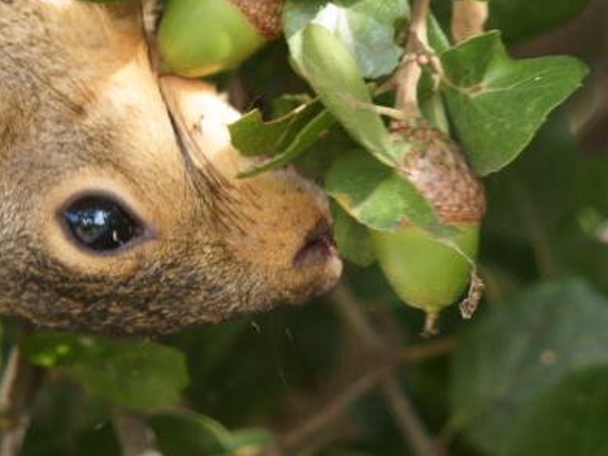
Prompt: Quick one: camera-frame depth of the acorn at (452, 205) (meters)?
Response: Maybe 0.349 m.

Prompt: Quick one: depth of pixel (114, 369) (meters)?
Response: Maybe 0.415 m.

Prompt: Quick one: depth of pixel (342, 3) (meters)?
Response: Maybe 0.356 m.

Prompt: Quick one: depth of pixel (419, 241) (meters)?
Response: Maybe 0.349 m.

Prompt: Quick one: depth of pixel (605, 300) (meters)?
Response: Maybe 0.452 m.

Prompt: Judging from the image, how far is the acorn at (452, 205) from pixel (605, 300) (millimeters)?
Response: They're about 114 mm apart.

